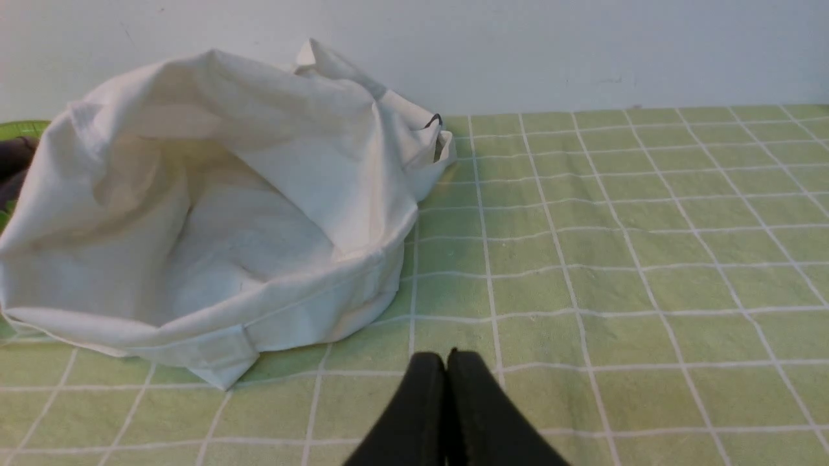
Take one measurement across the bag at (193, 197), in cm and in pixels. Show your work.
Physical size ~ 19.9 cm
Edge pixels: (43, 135), (398, 283)
Size in pixels = sqrt((398 - 43)**2 + (283 - 135)**2) = 385 px
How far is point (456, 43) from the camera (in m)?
0.522
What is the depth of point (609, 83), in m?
0.546
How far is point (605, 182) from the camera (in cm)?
46.4
